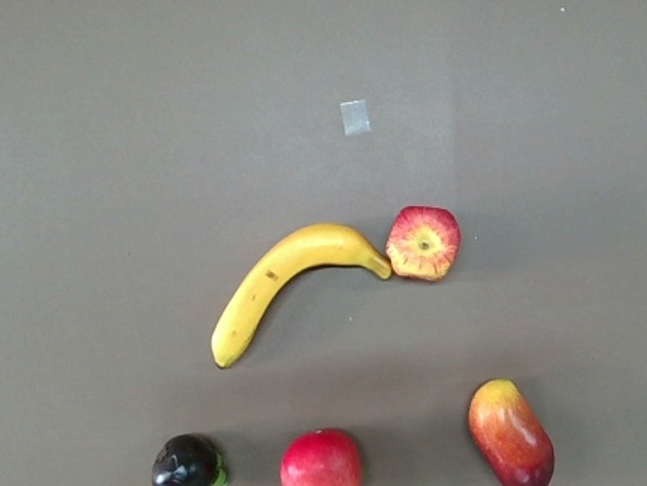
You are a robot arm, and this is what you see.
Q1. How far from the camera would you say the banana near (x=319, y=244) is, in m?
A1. About 0.521 meters

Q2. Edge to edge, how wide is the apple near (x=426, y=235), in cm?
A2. About 6.1 centimeters

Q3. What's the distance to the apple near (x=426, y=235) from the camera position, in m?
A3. About 0.501 meters

